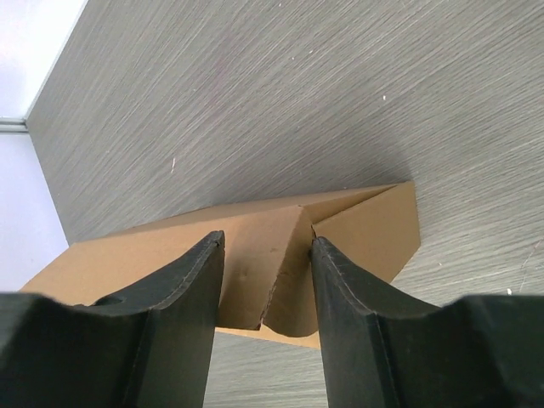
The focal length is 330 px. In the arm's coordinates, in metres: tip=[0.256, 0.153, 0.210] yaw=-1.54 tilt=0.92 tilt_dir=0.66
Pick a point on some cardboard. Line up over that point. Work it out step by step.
Cardboard: pixel (267, 303)
Where the gripper would land: (267, 243)
Gap right in the picture ≈ 0.017 m
Gap up in the picture ≈ -0.016 m
Picture right, in the arm's axes = (cos(yaw), sin(yaw)) = (cos(-1.54), sin(-1.54)) = (0.031, -1.000)
Picture up, in the arm's axes = (-sin(yaw), cos(yaw)) = (1.000, 0.031)
Move = gap right × picture right + gap up × picture up = 0.017 × (0.031, -1.000) + (-0.016) × (1.000, 0.031) = (-0.015, -0.017) m
Goal = tip + move = (0.256, 0.153) + (-0.015, -0.017) = (0.241, 0.136) m
Length of the move = √((-0.015)² + (-0.017)²) = 0.023 m
Lined up before moving (within 0.02 m)? 0.023 ≥ 0.02, so no
